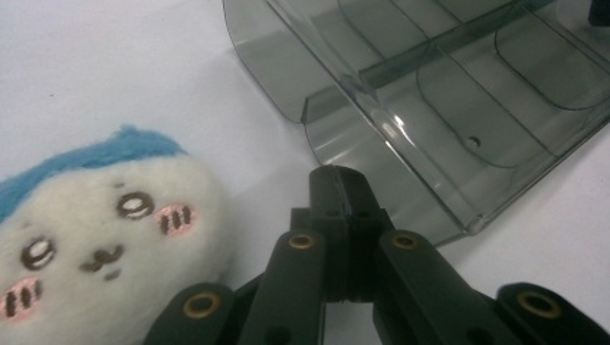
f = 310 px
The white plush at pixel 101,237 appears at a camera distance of 6.8 cm.
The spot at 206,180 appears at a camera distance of 8.4 cm.
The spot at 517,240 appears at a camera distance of 12.0 cm.
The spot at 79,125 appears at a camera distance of 11.7 cm.
